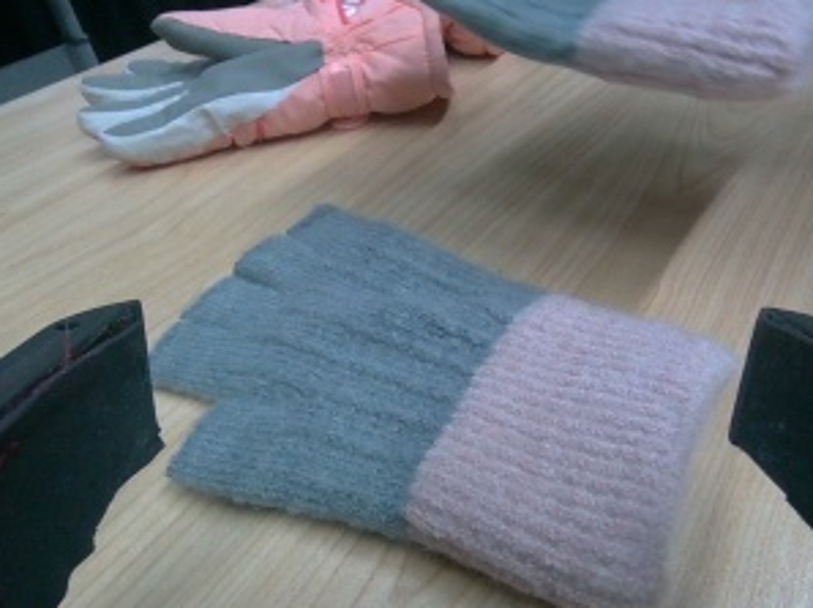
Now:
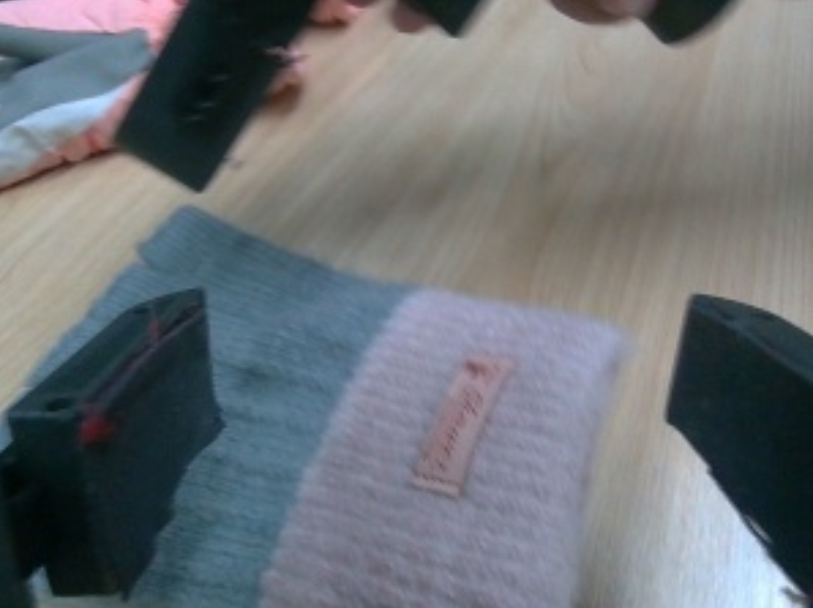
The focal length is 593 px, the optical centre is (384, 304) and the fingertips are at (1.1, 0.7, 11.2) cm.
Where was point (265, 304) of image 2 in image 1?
[398, 281]
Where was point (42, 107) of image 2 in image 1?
[225, 95]
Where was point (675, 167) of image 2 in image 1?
out of view
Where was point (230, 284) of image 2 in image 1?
[364, 261]
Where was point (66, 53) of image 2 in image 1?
[252, 53]
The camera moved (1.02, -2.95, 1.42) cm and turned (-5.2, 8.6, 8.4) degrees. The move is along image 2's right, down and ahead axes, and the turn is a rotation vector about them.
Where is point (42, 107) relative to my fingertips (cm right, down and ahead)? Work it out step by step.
Same point in image 1: (225, 95)
Lens distortion: small
Without the rotation = (225, 95) rotated by (5.2, -8.6, -8.4) degrees = (80, 53)
Disparity in y = 53 - 107 = -54 px
Pixels from centre = 53 - 304 = -251 px
Depth = (focal length · move down - pixels from centre · move ahead) / disparity = (593 · (-2.95) - (-251) · 1.42) / (-54) = (-1749.35 - (-356.42)) / (-54) = -1392.93 / (-54) = 25.8 cm
Right of the camera ≈ -15.1 cm
Down from the camera ≈ -8.6 cm
Offset = (right, down, depth) - fingertips = (-15.1, -8.6, 25.8) - (1.1, 0.7, 11.2) = (-16.2, -9.3, 14.6) cm
Between the fingers? no
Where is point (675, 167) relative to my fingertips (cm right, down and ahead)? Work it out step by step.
Same point in image 1: out of view, so can't triangulate
Depth ≈ 21.1 cm
Right of the camera = (x - centre x) · depth / focal length = (675 - 384) · 21.1 / 593 = 10.4 cm
Down from the camera = (y - centre y) · depth / focal length = (167 - 304) · 21.1 / 593 = -4.9 cm
Offset = (right, down, depth) - fingertips = (10.4, -4.9, 21.1) - (1.1, 0.7, 11.2) = (9.3, -5.6, 9.9) cm
Between the fingers? no
